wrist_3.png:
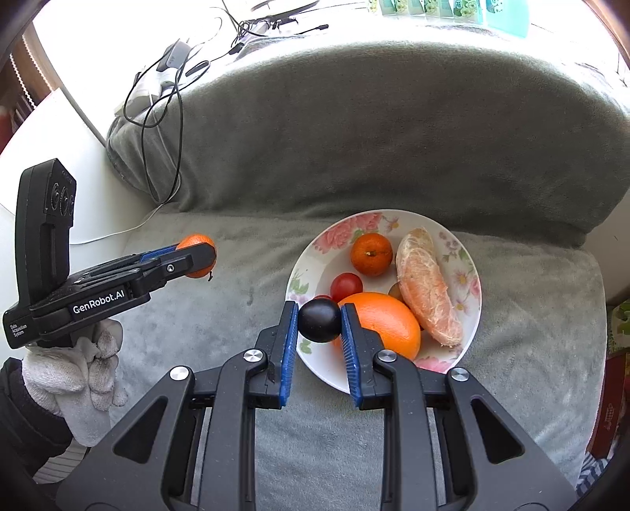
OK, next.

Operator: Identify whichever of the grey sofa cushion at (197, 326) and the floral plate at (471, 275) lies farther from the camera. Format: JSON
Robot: {"value": "grey sofa cushion"}
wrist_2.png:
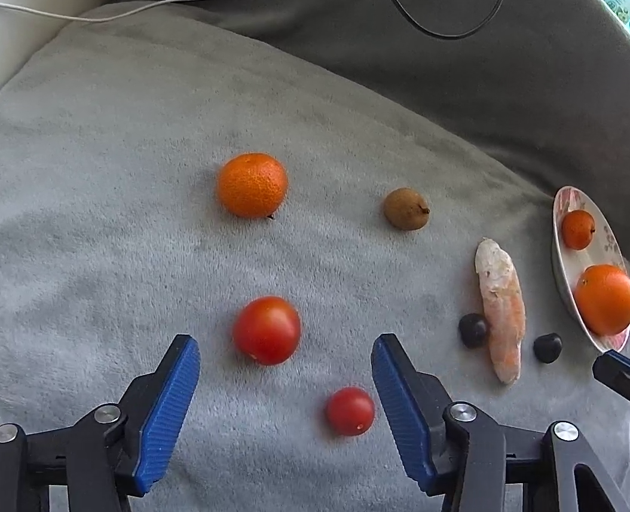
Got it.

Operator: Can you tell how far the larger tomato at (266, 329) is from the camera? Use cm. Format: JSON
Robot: {"value_cm": 16.3}
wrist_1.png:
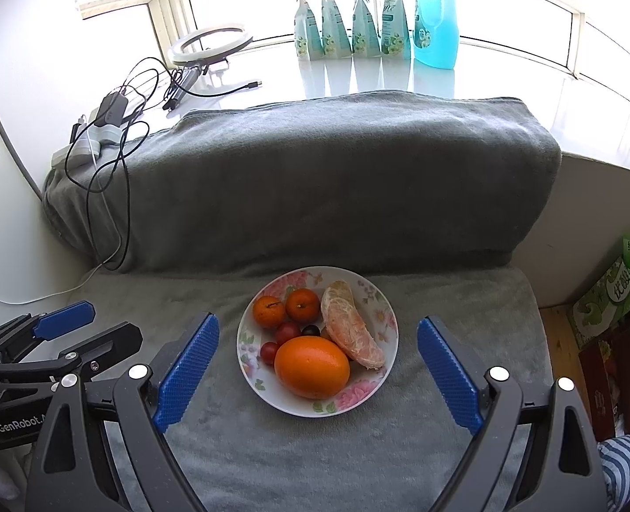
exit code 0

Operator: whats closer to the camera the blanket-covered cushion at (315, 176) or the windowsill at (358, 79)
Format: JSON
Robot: {"value": "blanket-covered cushion"}
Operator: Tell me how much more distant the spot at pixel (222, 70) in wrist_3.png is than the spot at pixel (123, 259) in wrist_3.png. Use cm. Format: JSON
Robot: {"value_cm": 4.0}
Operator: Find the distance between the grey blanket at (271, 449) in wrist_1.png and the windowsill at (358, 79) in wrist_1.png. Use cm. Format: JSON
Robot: {"value_cm": 52.9}
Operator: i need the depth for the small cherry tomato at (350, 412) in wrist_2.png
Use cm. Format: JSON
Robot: {"value_cm": 16.9}
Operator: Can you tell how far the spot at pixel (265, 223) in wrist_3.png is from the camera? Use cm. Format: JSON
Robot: {"value_cm": 32.1}
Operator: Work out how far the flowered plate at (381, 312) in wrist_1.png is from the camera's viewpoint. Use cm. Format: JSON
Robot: {"value_cm": 29.9}
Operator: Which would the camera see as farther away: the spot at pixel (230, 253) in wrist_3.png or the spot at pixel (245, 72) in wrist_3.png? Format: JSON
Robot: {"value": "spot at pixel (230, 253) in wrist_3.png"}
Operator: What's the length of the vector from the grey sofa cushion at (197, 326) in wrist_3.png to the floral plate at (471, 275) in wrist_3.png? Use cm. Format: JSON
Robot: {"value_cm": 31.3}
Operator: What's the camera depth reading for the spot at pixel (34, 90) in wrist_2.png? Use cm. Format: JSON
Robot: {"value_cm": 17.2}
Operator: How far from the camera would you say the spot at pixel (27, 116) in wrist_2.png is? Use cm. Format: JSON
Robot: {"value_cm": 16.6}
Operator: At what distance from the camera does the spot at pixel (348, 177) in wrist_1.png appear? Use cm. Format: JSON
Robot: {"value_cm": 26.6}
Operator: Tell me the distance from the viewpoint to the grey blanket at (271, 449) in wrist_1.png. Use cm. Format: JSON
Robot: {"value_cm": 23.9}
